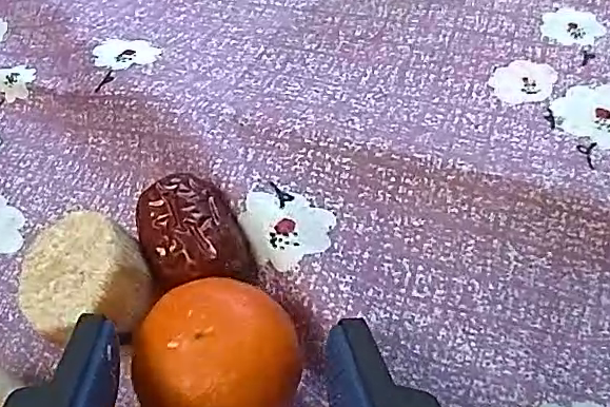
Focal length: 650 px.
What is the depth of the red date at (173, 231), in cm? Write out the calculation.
Physical span ≈ 2.3 cm
Edges: (137, 235), (240, 226)
Apparent span = sqrt((240 - 137)^2 + (235 - 226)^2) = 103 px
Depth = focal length * physical span / apparent span = 650 * 2.3 / 103 = 14.5 cm
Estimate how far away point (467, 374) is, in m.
0.121
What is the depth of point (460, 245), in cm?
13.9
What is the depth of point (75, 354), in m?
0.104
